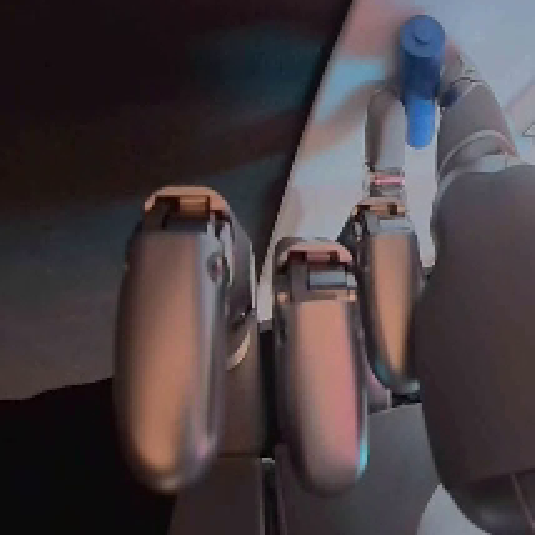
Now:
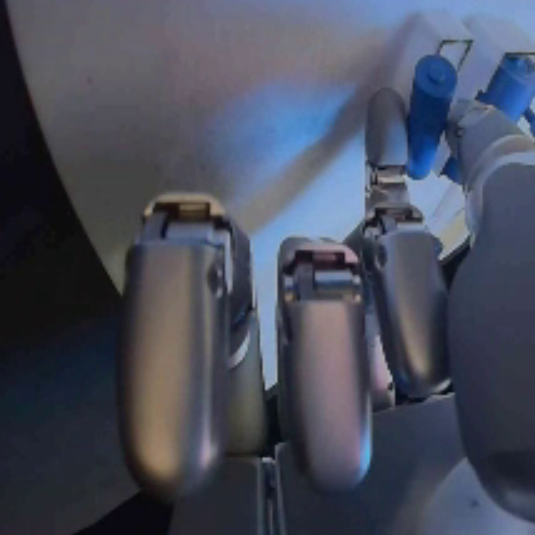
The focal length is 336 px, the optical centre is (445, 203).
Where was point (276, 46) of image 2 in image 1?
[511, 13]
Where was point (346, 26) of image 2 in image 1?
out of view
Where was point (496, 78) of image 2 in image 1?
out of view
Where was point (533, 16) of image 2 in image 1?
out of view
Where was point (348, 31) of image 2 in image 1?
out of view
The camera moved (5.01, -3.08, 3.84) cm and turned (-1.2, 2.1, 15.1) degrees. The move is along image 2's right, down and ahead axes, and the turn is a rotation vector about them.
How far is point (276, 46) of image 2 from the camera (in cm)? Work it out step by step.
Match in image 1: (511, 13)
Lens distortion: too large to triangulate
Depth by eye: about 8.0 cm
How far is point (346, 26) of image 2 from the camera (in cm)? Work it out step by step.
Match in image 1: out of view, so can't triangulate
Depth by eye: about 9.3 cm
